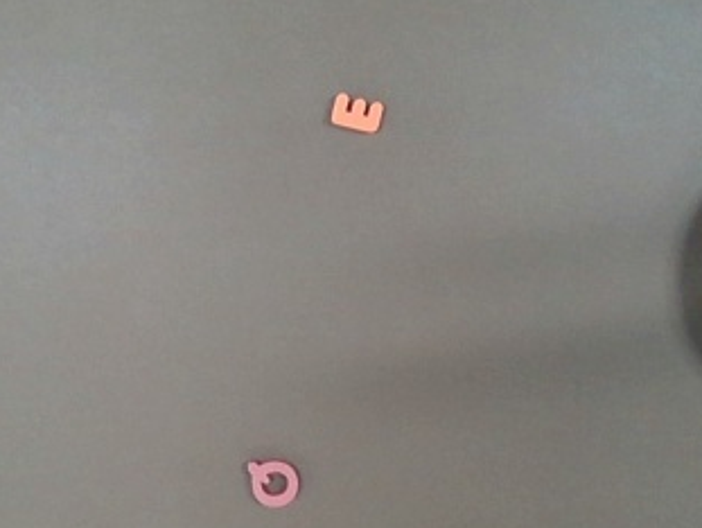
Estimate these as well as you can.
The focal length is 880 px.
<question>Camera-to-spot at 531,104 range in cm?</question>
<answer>60.7</answer>
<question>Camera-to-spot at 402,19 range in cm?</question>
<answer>59.4</answer>
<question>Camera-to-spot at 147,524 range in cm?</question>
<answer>60.0</answer>
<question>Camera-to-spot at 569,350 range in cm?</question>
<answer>62.3</answer>
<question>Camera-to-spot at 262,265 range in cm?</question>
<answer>59.5</answer>
